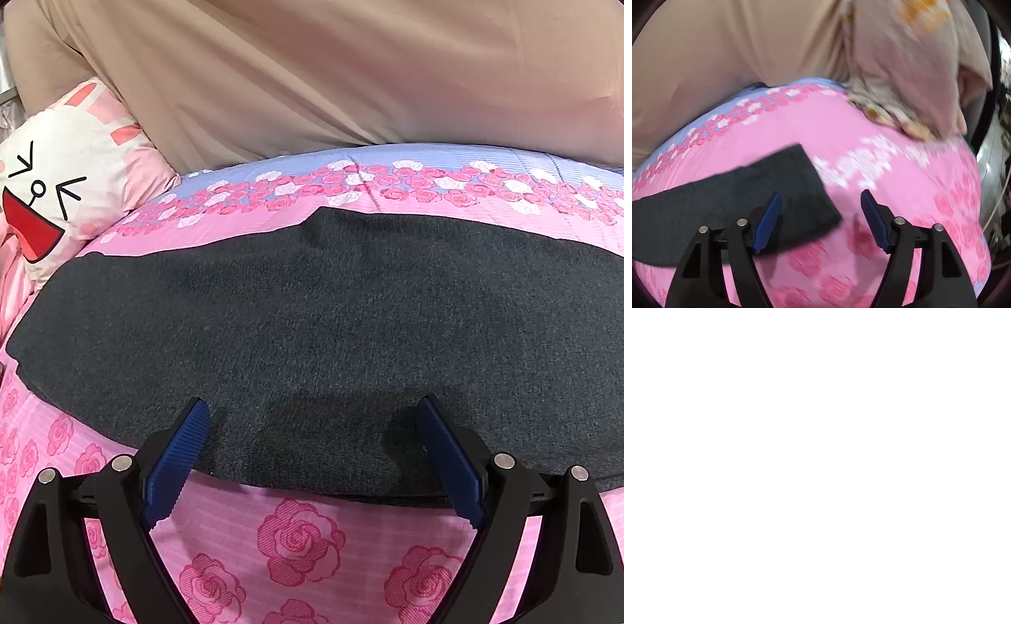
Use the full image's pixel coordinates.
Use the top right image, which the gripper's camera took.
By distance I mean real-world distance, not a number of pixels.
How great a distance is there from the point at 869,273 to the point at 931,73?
0.30 metres

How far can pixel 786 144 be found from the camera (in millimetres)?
223

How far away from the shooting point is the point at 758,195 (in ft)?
0.52

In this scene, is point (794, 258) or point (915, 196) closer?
point (794, 258)

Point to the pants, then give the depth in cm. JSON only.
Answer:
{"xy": [727, 197], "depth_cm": 15.9}

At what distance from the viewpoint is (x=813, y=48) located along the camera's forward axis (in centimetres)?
33.3

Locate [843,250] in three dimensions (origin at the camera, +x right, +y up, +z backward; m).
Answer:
(0.022, -0.091, -0.115)

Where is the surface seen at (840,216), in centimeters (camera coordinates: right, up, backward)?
(2.0, -6.2, -13.4)

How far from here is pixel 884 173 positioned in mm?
166

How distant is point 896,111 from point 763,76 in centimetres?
36.4

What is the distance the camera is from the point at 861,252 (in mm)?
111

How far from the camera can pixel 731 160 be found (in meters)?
0.21

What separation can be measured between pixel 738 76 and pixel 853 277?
51.5 centimetres

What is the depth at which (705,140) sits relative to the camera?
26.7 centimetres

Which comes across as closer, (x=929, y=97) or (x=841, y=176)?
(x=841, y=176)

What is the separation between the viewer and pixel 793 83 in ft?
1.28

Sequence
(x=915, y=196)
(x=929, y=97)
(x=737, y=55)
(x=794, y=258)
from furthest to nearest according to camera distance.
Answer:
(x=737, y=55) > (x=929, y=97) > (x=915, y=196) > (x=794, y=258)

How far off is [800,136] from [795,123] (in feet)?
0.14
